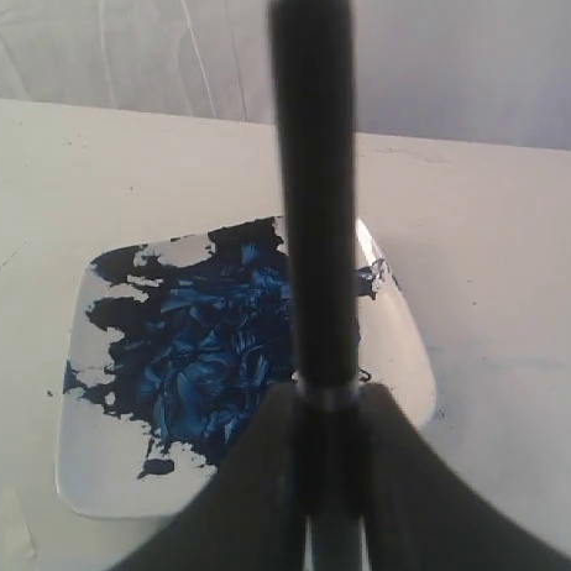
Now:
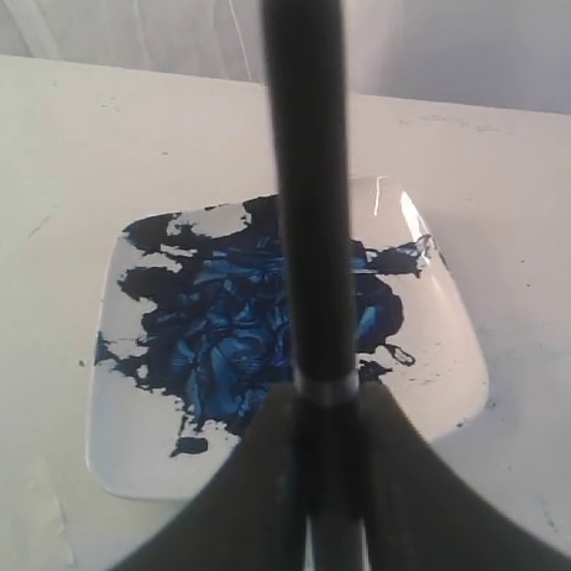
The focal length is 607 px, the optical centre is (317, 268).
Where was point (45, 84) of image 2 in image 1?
[11, 124]
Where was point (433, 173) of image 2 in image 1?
[386, 202]
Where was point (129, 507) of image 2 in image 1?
[98, 528]
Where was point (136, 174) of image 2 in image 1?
[103, 209]
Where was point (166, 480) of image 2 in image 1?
[134, 500]
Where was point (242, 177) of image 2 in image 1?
[206, 209]
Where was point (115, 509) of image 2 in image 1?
[85, 531]
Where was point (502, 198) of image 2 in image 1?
[450, 224]
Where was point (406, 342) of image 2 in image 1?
[362, 360]
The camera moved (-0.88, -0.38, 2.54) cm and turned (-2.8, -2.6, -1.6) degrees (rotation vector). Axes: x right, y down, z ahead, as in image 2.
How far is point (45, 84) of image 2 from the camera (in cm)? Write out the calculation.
Match in image 1: (11, 124)
Lens distortion: small
With the camera's turn undone = (11, 124) rotated by (2.8, 2.6, 1.6) degrees = (46, 88)
Disparity in y = 88 - 84 = 4 px, too small to triangulate
Estimated depth ≈ 74.3 cm
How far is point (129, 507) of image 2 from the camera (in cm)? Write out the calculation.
Match in image 1: (98, 528)
Lens distortion: small
With the camera's turn undone = (98, 528) rotated by (2.8, 2.6, 1.6) degrees = (126, 484)
Disparity in y = 484 - 507 = -23 px
Pixels from centre = 484 - 268 = 216 px
Depth = (focal length · move down - pixels from centre · move ahead) / disparity = (607 · (-0.38) - 216 · 2.54) / (-23) = (-230.66 - 548.64) / (-23) = -779.3 / (-23) = 33.9 cm
